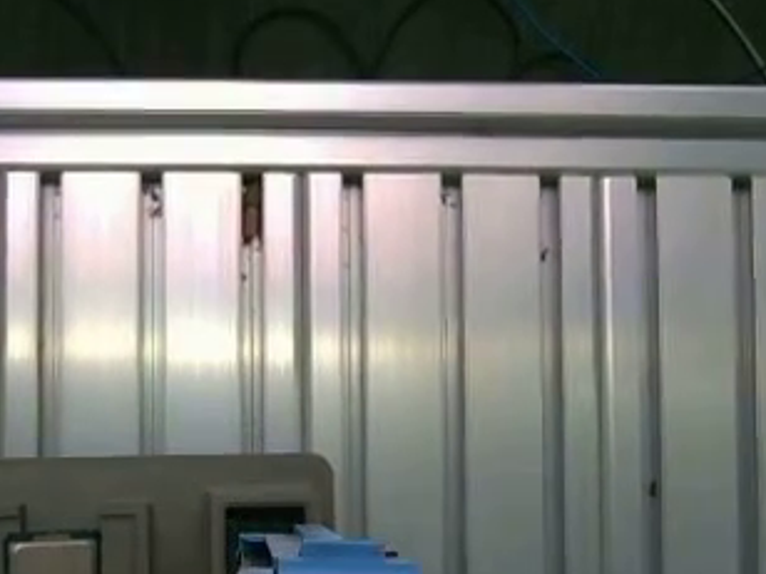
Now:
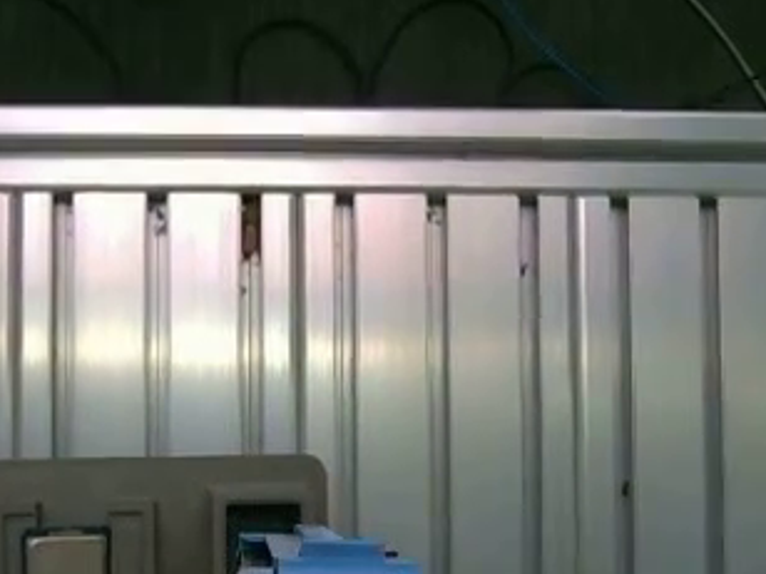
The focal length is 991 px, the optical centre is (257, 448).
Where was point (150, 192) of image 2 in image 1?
[144, 172]
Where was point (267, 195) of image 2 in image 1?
[269, 174]
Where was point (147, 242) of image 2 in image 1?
[141, 225]
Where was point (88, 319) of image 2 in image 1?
[77, 309]
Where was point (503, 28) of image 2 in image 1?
[509, 17]
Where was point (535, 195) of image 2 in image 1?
[557, 175]
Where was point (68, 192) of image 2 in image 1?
[56, 172]
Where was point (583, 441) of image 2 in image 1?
[608, 438]
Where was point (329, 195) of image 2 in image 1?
[336, 174]
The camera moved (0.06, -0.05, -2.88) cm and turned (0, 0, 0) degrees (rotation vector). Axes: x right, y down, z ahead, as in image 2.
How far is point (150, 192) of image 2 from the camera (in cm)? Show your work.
Match in image 1: (144, 172)
Lens distortion: small
Corrected for the turn = (144, 172) rotated by (0, 0, 0) degrees = (144, 172)
Parallax in y = 172 - 192 = -20 px
Pixels from centre = 172 - 448 = -276 px
Depth = (focal length * move down - pixels from centre * move ahead) / parallax = (991 * (-0.05) - (-276) * (-2.88)) / (-20) = (-49.55 - 794.88) / (-20) = -844.43 / (-20) = 42.2 cm
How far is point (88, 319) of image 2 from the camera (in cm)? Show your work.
Match in image 1: (77, 309)
Lens distortion: small
Corrected for the turn = (77, 309) rotated by (0, 0, 0) degrees = (77, 309)
Parallax in x = 77 - 88 = -11 px
Pixels from centre = 77 - 257 = -180 px
Depth = (focal length * move right - pixels from centre * move ahead) / parallax = (991 * 0.06 - (-180) * (-2.88)) / (-11) = (59.46 - 518.4) / (-11) = -458.94 / (-11) = 41.7 cm
